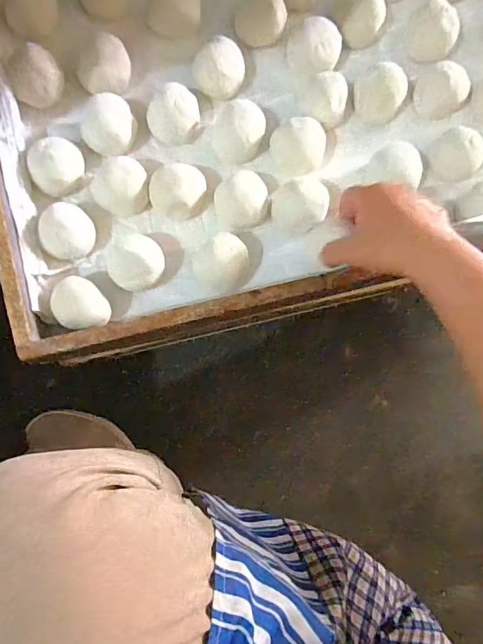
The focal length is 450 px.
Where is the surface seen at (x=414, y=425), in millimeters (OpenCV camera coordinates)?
(269, 164, 716)

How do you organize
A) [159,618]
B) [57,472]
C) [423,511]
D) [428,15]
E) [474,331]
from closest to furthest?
[159,618] < [57,472] < [474,331] < [428,15] < [423,511]

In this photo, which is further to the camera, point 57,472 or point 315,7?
point 315,7

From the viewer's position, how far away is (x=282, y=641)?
235 mm

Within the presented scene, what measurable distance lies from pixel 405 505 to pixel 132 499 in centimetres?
60.5

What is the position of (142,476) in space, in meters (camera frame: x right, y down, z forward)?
(-0.057, 0.089, 0.248)

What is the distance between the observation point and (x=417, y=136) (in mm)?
532

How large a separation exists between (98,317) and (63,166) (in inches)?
5.77

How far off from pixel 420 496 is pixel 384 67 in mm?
583

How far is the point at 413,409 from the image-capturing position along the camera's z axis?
0.717 metres

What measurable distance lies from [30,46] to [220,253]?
27.2cm

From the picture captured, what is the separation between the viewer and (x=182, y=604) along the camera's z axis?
19.6 cm

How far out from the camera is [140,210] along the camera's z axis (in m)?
0.464

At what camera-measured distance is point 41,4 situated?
0.472 metres

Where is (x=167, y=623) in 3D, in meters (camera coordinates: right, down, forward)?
(-0.033, 0.134, 0.187)

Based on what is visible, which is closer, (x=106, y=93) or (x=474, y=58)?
(x=106, y=93)

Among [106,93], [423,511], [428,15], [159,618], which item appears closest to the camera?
[159,618]

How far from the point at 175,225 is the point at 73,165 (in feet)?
0.374

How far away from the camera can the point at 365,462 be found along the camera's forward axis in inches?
28.27

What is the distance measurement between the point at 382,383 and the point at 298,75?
17.84 inches

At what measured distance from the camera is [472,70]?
542mm

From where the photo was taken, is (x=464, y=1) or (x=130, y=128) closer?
(x=130, y=128)

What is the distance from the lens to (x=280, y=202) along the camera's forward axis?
476 millimetres
